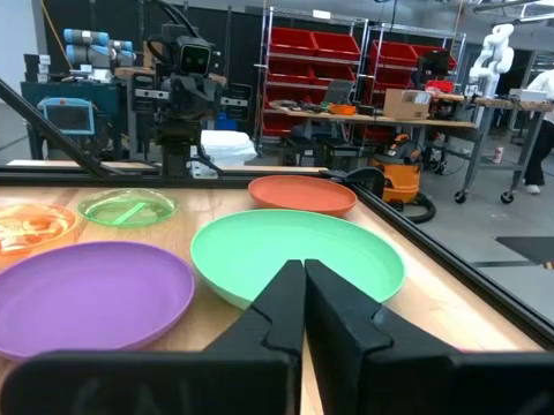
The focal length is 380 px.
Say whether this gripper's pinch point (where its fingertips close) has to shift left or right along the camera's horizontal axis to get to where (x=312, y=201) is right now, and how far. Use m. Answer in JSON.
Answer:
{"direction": "right", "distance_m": 0.058}

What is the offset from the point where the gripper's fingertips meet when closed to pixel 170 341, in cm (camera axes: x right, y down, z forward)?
(-10.3, 10.1, 22.0)

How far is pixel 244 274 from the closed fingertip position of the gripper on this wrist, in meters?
0.337

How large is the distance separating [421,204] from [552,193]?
6.334 feet

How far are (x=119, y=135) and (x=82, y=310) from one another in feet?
7.697

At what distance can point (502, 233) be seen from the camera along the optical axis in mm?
2946

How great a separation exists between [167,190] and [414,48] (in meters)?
3.839

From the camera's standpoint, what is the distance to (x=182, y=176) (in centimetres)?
72.6

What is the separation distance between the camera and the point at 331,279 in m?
0.090

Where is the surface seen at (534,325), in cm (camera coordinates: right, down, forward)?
(26.6, 12.2, 38.9)

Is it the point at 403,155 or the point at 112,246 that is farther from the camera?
the point at 403,155

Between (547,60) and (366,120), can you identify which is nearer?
(366,120)

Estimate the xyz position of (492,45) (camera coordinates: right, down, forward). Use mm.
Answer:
(1797, -1357, 3165)

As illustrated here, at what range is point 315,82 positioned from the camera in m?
3.826

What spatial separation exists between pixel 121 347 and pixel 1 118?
4.804 m

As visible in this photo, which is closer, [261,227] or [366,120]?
[261,227]

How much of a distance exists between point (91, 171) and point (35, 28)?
3.743 m

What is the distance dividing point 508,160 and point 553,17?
2.697 m

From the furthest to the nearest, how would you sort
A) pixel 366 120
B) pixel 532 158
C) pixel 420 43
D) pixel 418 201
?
pixel 420 43, pixel 532 158, pixel 418 201, pixel 366 120

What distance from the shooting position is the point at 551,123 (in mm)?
3541

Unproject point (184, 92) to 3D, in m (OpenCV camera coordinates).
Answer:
(-0.132, -0.163, 0.523)

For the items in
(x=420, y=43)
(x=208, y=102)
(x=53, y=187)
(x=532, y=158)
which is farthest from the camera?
(x=420, y=43)

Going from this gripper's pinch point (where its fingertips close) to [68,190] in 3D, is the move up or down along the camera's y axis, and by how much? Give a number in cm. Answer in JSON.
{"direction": "up", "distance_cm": 4.9}

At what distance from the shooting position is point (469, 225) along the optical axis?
306.0cm

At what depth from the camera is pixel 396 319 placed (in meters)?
0.069

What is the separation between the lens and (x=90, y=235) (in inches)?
19.73

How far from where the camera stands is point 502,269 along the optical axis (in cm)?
243.0
